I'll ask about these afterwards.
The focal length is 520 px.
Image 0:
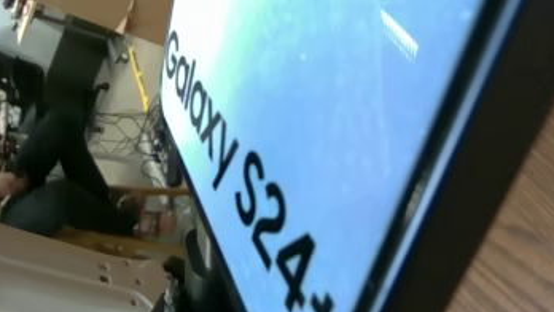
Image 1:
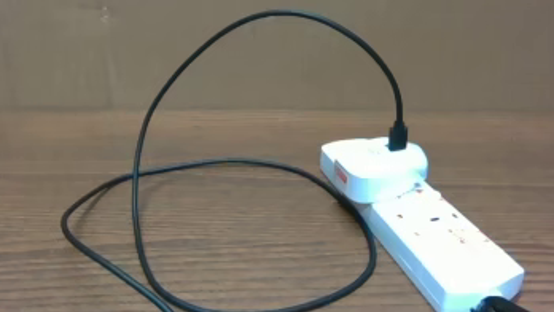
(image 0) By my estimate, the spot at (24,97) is 3.41 metres from the camera.
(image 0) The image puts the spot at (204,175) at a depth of 0.08 metres.
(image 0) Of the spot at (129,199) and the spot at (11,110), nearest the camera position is the spot at (129,199).
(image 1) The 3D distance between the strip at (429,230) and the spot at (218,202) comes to 0.17 metres.
